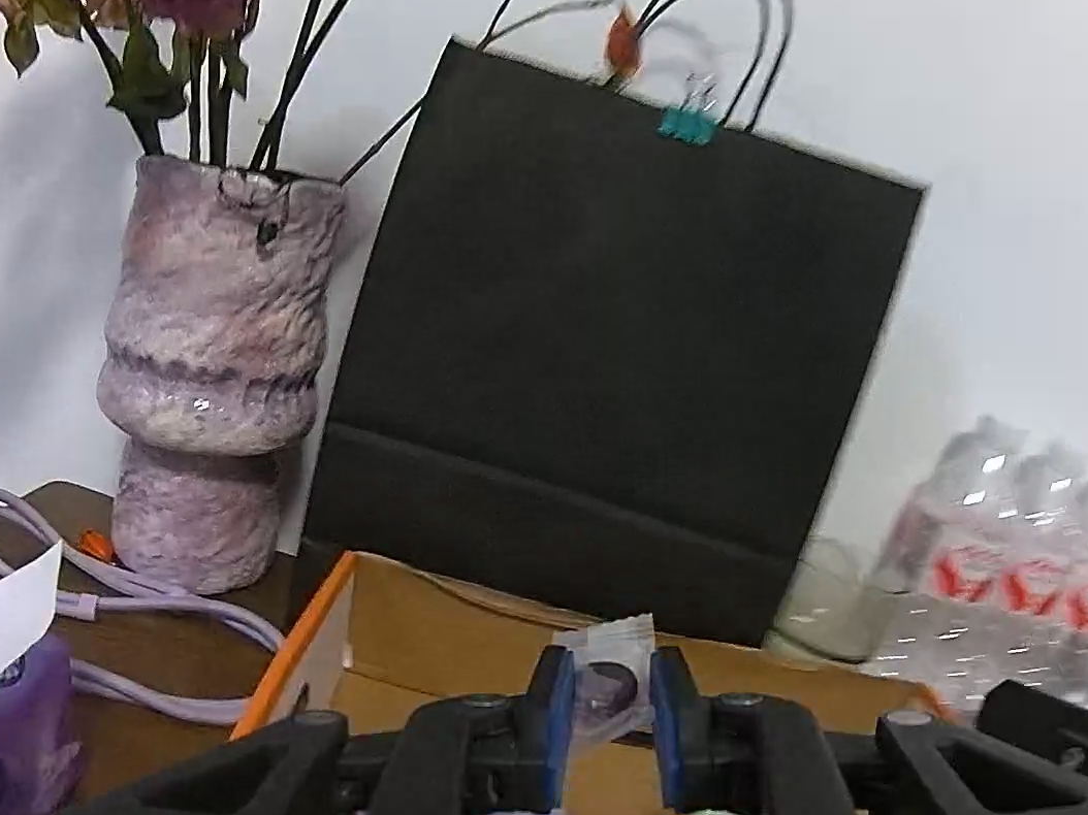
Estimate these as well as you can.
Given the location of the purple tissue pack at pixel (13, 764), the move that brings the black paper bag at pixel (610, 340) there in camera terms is 20.1 cm to the left, 16.3 cm down and 18.0 cm back.
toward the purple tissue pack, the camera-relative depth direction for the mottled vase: closer
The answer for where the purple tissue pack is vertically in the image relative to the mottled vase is down.
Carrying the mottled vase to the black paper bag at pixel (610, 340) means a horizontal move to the right in the frame.
